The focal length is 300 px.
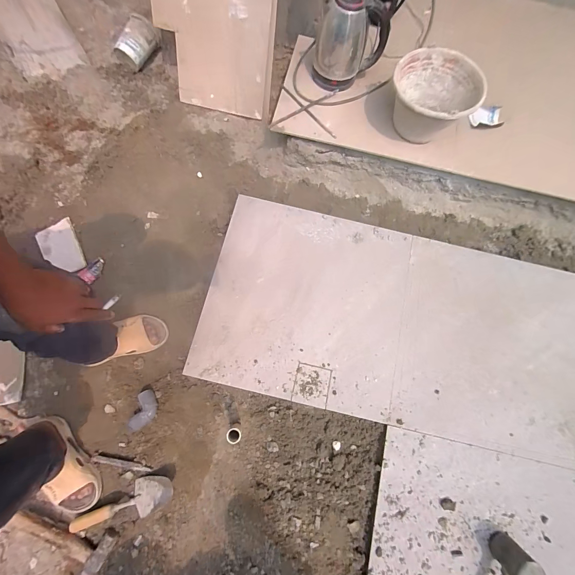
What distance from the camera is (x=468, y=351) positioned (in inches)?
34.54

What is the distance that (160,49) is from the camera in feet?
3.724

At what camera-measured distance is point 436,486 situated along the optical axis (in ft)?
2.608

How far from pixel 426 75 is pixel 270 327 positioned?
2.980ft

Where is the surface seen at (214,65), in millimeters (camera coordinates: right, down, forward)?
(-256, -781, 1055)

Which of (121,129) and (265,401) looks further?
(121,129)

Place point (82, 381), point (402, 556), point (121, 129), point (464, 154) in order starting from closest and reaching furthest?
point (402, 556)
point (82, 381)
point (464, 154)
point (121, 129)

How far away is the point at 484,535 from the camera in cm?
77.1

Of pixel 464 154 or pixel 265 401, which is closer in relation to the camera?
pixel 265 401

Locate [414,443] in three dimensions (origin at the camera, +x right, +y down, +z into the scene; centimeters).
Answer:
(34.8, 42.9, 82.4)

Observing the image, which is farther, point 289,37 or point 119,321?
point 289,37

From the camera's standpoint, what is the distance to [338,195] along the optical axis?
3.550 ft

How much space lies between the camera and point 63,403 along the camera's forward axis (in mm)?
848

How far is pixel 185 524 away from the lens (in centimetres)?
80.5

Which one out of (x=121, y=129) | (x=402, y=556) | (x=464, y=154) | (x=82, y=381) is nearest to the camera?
(x=402, y=556)

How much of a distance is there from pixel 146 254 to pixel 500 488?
122.9 centimetres

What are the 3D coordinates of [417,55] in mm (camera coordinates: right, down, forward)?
(377, -673, 871)

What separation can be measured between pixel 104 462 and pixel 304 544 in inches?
22.21

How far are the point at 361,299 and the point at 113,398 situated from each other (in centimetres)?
77.7

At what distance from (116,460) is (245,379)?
401 millimetres

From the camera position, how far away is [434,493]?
0.790 m

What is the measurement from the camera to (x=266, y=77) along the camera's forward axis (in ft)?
3.531

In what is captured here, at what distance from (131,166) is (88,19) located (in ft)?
2.129
